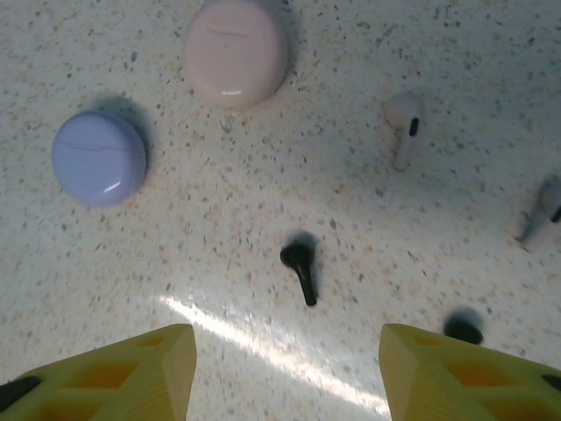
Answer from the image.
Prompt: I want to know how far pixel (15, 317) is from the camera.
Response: Looks like 21.2 cm.

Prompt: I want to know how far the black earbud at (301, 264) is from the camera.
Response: Looks like 16.3 cm.

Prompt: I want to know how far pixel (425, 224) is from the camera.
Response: Looks like 15.9 cm.

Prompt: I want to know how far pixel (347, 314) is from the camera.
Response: Looks like 17.0 cm.

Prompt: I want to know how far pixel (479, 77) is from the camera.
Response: Looks like 14.9 cm.

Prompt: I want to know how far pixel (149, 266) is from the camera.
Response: Looks like 19.0 cm.

